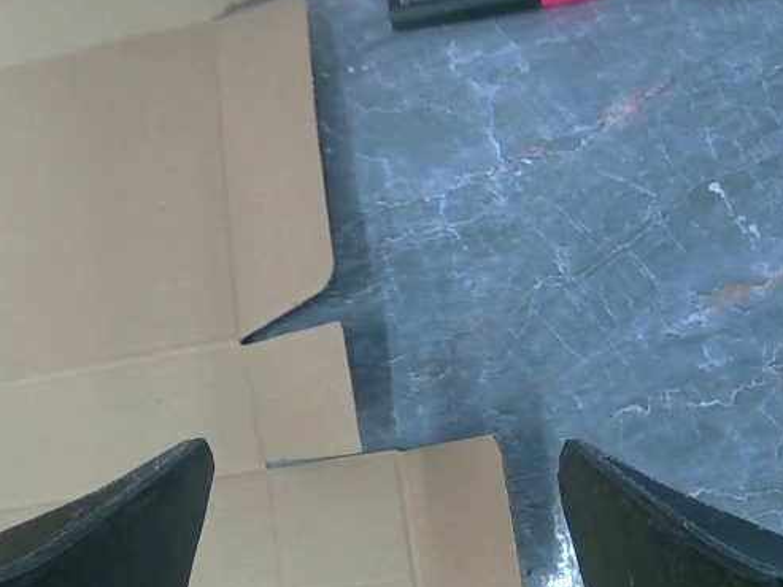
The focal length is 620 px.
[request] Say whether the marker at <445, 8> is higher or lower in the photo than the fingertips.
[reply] higher
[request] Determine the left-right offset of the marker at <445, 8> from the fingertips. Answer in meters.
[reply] right: 0.030 m
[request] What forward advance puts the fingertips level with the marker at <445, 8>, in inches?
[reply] approx. 9.7 in
